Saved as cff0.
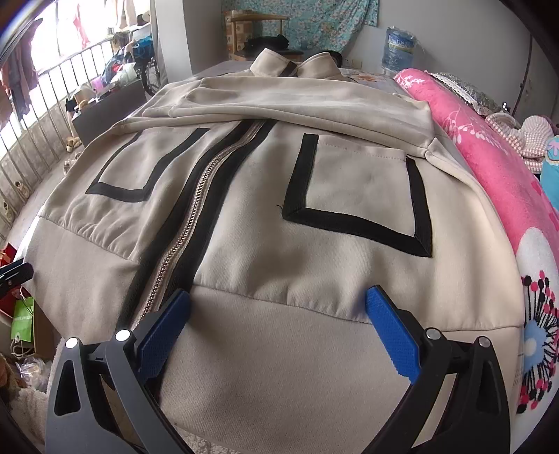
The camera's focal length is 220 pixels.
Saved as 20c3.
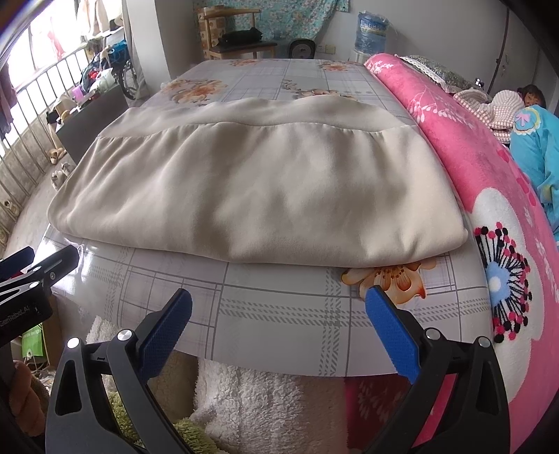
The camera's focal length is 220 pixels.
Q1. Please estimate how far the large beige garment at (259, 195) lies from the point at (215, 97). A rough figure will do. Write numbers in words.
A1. thirty-two centimetres

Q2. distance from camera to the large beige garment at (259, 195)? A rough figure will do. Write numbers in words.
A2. eighteen centimetres

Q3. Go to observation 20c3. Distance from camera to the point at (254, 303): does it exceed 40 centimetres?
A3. nope

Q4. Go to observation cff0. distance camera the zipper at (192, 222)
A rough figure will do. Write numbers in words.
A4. fourteen centimetres

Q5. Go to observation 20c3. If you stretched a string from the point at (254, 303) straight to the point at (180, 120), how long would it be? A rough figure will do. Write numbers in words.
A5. twenty-four centimetres

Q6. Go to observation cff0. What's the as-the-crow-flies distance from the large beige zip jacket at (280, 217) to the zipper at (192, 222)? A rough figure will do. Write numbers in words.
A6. six centimetres

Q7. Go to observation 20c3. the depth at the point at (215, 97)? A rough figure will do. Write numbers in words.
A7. thirty-six centimetres

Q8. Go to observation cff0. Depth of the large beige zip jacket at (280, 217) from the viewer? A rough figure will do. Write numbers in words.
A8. fourteen centimetres

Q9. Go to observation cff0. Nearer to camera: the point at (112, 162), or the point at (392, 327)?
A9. the point at (392, 327)

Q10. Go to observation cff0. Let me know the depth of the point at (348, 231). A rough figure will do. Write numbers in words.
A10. fourteen centimetres

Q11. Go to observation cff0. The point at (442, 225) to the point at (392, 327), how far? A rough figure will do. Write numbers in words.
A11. eleven centimetres

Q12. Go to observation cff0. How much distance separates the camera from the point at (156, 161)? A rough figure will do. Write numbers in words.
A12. nineteen centimetres

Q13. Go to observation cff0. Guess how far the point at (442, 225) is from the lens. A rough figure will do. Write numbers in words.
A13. thirteen centimetres

